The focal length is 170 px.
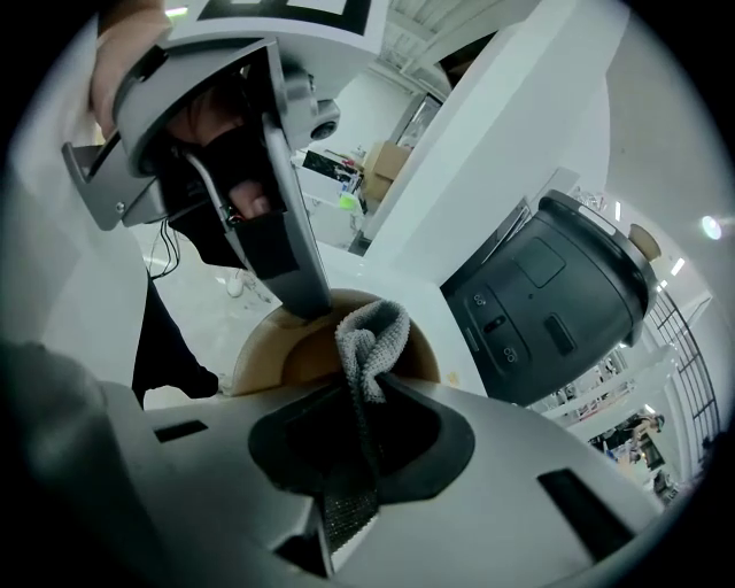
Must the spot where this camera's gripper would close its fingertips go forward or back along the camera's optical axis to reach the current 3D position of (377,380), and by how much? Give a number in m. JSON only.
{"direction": "back", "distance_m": 0.020}

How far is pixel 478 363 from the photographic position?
1.784 feet

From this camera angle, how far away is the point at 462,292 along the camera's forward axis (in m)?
0.70

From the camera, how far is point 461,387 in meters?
0.35

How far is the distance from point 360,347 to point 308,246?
0.06 meters

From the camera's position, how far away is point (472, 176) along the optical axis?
0.34 meters

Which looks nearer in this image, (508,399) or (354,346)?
(354,346)

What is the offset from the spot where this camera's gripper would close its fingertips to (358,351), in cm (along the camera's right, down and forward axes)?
(0.2, -1.6, -0.7)

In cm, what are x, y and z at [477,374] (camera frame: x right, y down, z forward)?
(28.3, 22.1, 38.2)

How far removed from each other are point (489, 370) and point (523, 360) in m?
0.12

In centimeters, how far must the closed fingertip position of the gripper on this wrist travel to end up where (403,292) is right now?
42.6

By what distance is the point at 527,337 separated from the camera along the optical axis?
0.42 meters

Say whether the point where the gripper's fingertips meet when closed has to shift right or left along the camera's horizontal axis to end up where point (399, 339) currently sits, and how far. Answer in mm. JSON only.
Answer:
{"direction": "right", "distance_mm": 25}

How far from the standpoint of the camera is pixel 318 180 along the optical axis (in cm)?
86.7

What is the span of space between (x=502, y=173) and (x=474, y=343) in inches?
22.09

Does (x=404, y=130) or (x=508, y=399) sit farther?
(x=404, y=130)

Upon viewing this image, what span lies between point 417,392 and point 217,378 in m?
1.01

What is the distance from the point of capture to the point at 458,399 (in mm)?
64

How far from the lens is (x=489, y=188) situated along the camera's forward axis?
14.50 inches

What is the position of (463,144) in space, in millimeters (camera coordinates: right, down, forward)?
(240, -365, 330)

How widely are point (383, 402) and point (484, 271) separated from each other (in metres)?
0.73

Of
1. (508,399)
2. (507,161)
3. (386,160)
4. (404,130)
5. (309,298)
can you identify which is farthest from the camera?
(404,130)

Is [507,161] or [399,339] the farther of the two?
[507,161]

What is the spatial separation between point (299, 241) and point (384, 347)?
70 millimetres

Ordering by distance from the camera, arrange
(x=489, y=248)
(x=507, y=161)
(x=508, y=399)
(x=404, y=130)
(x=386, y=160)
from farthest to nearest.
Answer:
(x=404, y=130) > (x=386, y=160) > (x=489, y=248) > (x=508, y=399) > (x=507, y=161)

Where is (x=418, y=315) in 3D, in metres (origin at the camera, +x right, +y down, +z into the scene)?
(0.145, 0.073, 0.480)

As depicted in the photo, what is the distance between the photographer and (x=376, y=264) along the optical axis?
1.677ft
